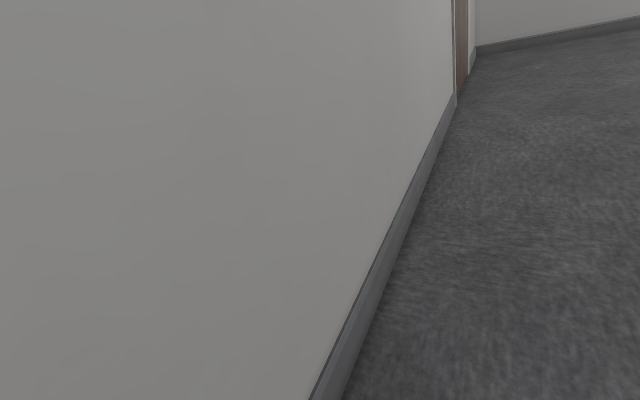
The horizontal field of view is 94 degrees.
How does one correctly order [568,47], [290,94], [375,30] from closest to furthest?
[290,94]
[375,30]
[568,47]

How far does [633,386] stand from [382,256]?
0.486m

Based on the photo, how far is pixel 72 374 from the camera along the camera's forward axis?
0.219 meters

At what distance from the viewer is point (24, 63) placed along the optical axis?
0.190 meters

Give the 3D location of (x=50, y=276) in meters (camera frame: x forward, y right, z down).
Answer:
(0.206, -0.185, 0.053)

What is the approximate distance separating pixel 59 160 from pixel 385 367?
0.647 metres

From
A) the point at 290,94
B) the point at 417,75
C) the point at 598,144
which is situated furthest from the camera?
the point at 598,144

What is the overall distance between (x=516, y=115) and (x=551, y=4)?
188.3cm

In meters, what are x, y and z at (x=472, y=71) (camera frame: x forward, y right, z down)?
(2.557, 1.302, -1.097)

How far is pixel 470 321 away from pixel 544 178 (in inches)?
26.77

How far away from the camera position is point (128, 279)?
25.0cm

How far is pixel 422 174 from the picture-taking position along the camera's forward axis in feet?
3.746

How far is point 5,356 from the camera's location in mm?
188

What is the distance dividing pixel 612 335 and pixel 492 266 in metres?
0.249

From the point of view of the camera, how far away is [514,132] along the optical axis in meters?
1.398

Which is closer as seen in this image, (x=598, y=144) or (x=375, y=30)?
(x=375, y=30)

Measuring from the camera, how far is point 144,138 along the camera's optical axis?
0.256 m

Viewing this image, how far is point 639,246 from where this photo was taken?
2.377 feet

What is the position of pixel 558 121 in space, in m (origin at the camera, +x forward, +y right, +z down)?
(1.385, 1.103, -0.363)

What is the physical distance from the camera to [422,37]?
1.095 meters

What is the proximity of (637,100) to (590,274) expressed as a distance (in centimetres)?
124.2

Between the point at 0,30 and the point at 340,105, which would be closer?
the point at 0,30

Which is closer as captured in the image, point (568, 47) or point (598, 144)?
point (598, 144)
